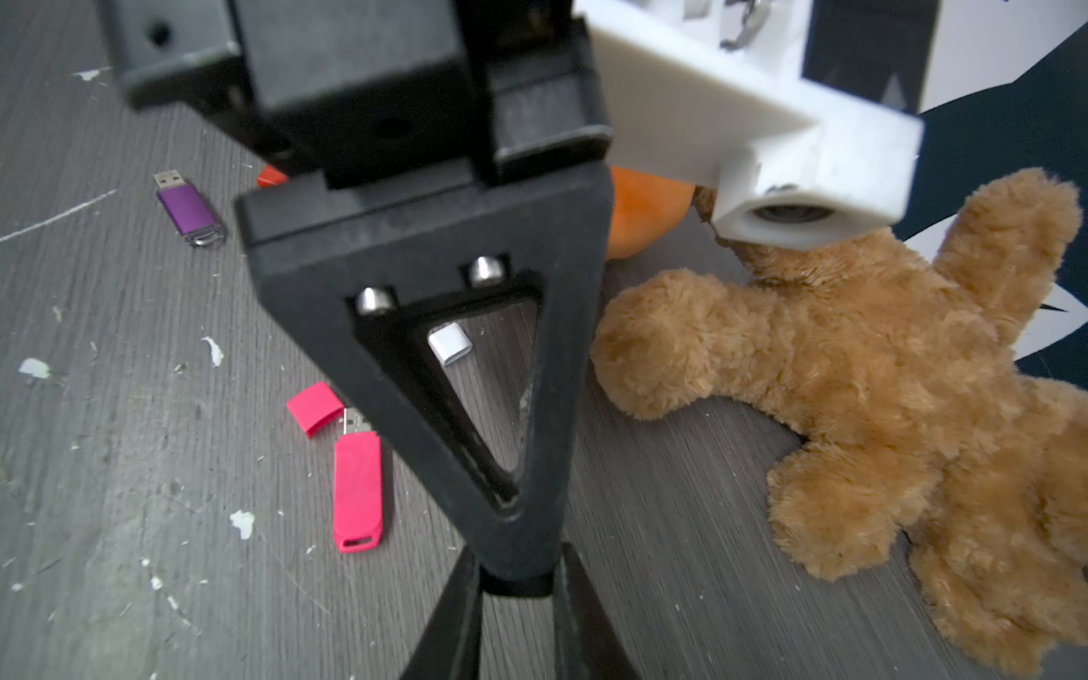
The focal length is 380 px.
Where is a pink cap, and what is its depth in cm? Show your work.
Position in the image: (315, 409)
Opposite edges: (303, 391), (328, 424)
Span in pixels = sqrt((328 - 303)^2 + (424 - 391)^2) = 41 px
Actual span ≈ 1.8 cm
Depth = focal length * actual span / span in pixels = 380 * 1.8 / 41 = 16.7 cm
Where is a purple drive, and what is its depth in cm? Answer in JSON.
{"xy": [188, 207], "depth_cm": 20.4}
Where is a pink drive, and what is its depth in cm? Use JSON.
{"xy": [357, 489], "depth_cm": 15.6}
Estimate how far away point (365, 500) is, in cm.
15.5
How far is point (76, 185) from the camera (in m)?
0.20
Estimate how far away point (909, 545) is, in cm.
21.9
